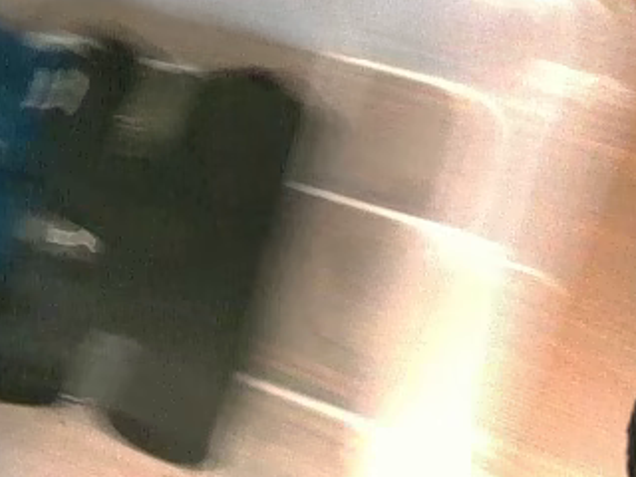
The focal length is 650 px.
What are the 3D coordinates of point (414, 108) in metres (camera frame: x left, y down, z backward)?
(-0.048, -0.065, -0.323)

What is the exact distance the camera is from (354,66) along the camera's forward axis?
32.6 cm

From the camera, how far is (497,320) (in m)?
0.323

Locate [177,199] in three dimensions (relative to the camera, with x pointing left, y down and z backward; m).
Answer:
(0.063, -0.018, -0.287)

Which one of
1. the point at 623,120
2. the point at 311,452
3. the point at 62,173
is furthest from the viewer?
the point at 311,452

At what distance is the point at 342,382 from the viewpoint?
0.334 metres

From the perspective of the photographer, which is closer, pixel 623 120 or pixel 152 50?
pixel 623 120

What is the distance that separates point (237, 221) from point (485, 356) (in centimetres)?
13.9

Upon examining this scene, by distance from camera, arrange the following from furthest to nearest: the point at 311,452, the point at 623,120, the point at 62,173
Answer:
the point at 311,452, the point at 623,120, the point at 62,173

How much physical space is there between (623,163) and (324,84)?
14.8 centimetres

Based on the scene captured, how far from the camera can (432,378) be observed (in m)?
0.328

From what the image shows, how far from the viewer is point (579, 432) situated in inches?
12.62

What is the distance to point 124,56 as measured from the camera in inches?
11.56

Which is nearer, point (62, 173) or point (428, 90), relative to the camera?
point (62, 173)

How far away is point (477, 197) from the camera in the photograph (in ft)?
1.055

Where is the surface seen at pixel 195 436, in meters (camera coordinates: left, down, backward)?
(0.057, 0.092, -0.302)

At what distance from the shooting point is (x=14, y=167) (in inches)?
11.51

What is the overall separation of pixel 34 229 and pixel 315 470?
0.184 metres

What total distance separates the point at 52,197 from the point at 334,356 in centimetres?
15.8

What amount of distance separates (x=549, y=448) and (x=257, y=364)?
0.148 metres

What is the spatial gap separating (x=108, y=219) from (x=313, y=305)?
112 mm

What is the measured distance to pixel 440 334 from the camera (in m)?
0.327

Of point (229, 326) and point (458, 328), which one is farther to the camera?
point (458, 328)
